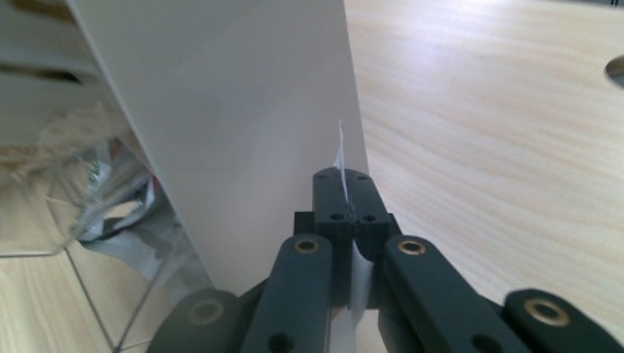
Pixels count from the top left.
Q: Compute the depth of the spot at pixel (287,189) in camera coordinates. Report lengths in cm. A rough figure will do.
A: 15 cm
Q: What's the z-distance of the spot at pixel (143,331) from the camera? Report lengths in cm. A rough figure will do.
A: 22 cm
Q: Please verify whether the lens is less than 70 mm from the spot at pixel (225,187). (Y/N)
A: N
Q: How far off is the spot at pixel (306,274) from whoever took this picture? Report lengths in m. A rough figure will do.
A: 0.06 m
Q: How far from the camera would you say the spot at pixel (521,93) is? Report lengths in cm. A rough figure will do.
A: 26 cm
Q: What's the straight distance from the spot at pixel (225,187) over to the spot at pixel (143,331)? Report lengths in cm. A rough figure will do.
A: 16 cm
